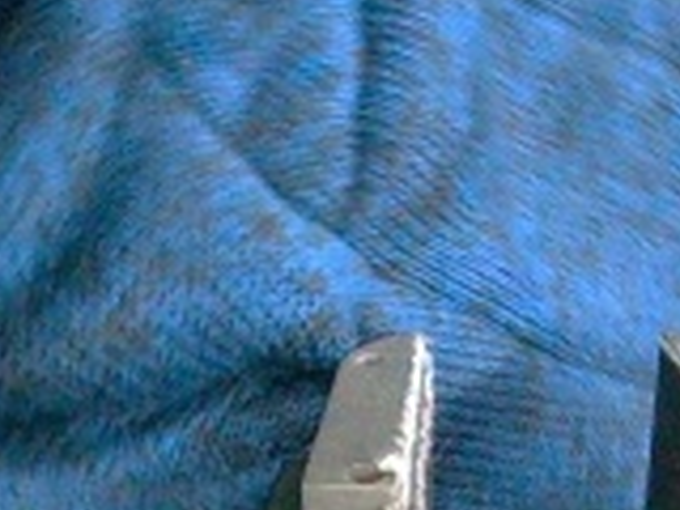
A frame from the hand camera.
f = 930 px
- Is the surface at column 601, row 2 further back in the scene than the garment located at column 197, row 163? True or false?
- true
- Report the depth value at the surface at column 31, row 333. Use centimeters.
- 9.8 centimeters
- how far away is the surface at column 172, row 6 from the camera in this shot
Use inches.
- 5.3 inches
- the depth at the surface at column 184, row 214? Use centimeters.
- 10.9 centimeters
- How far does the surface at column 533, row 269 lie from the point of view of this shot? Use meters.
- 0.132 meters
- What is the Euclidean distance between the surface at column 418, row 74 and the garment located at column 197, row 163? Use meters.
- 0.041 meters
